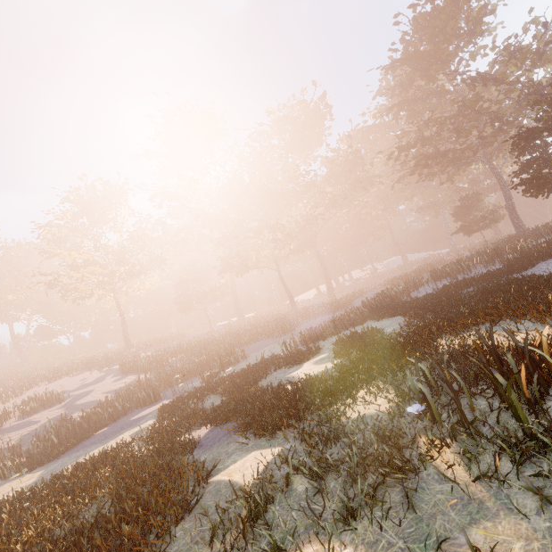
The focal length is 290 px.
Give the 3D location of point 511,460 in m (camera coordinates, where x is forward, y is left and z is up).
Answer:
(3.45, -2.88, -2.26)

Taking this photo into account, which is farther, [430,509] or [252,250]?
[252,250]

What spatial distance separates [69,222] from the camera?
40.5 m

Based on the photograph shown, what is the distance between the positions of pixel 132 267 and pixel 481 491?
45985 mm

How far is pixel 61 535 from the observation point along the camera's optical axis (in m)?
5.87

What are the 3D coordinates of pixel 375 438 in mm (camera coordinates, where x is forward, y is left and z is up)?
(5248, -1850, -3001)

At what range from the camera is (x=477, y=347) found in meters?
4.93

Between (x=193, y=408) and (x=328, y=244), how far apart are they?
62.5 meters

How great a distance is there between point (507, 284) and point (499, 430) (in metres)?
10.8

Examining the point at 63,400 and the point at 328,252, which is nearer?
the point at 63,400

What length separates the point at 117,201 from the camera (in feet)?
144

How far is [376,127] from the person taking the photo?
5101cm

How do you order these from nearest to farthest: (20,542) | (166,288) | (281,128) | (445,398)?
(445,398) < (20,542) < (281,128) < (166,288)

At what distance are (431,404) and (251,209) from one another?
41.5 metres

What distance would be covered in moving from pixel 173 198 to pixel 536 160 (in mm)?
40374

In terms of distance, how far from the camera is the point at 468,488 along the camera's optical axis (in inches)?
136

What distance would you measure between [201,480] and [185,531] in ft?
3.56

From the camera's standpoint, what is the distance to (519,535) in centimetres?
270

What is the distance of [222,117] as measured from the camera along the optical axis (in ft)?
167

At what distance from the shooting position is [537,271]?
13.5m

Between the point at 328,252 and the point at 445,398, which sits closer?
the point at 445,398

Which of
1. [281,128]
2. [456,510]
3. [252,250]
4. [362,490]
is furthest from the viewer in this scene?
[281,128]

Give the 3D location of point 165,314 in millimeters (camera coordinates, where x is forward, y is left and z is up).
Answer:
(71398, 27542, -9522)
